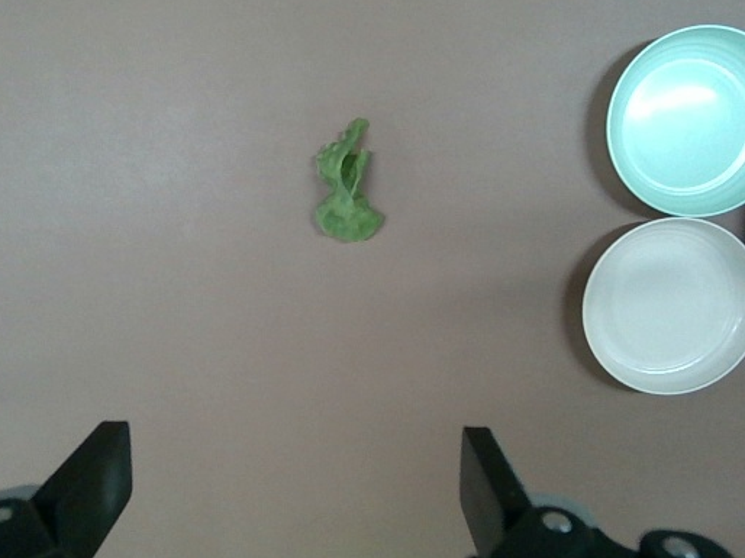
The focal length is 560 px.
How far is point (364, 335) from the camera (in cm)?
63.9
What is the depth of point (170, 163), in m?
0.62
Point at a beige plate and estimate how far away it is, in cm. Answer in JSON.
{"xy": [673, 305], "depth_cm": 62.7}
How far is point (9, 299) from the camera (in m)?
0.63
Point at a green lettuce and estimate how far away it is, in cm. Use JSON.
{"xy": [347, 184], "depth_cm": 59.1}
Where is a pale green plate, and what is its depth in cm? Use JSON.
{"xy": [700, 118], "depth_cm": 60.1}
